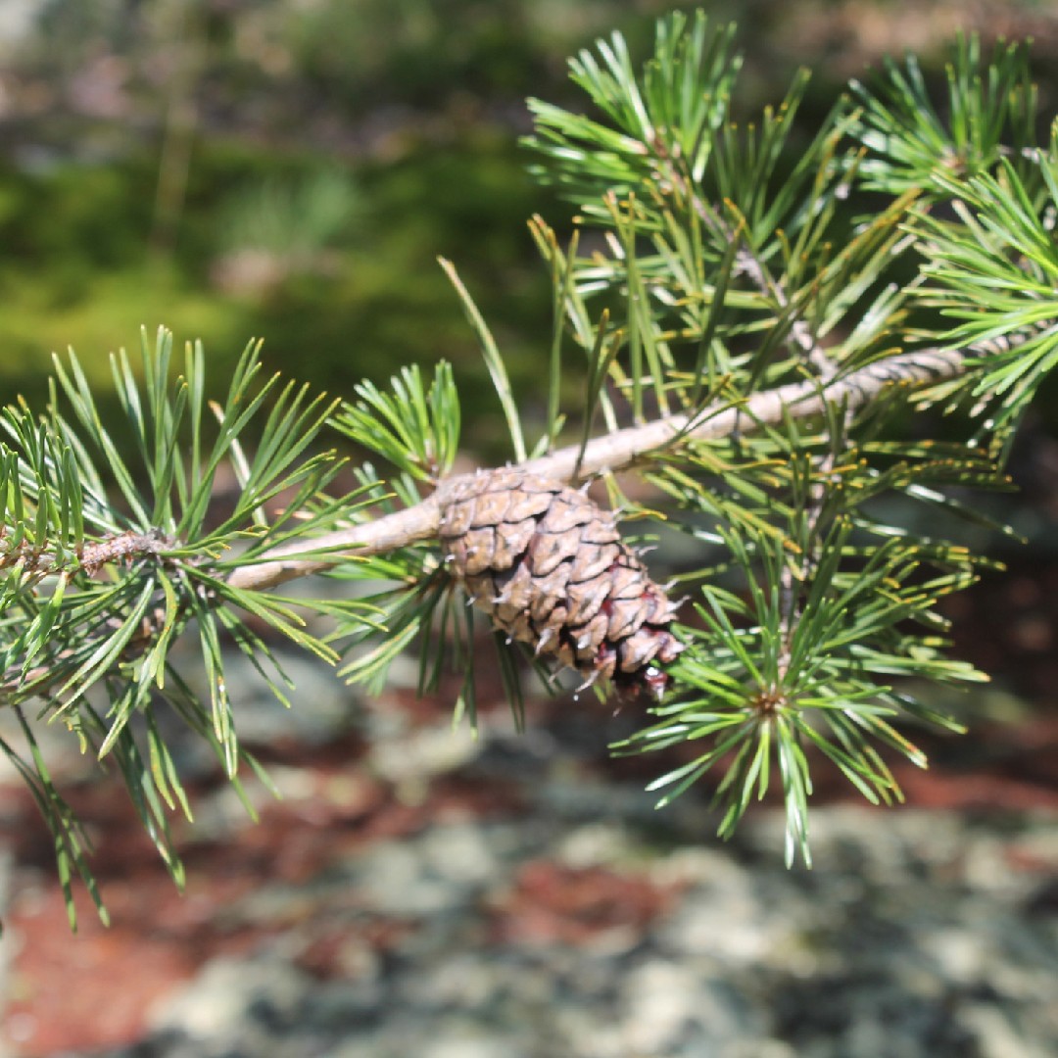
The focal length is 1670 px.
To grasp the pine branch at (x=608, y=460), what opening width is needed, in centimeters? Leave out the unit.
0.6
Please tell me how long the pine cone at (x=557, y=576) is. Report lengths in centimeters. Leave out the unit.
4.6
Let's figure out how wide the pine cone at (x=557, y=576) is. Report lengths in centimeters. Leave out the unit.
2.5
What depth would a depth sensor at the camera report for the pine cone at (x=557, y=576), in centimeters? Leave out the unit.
26.3
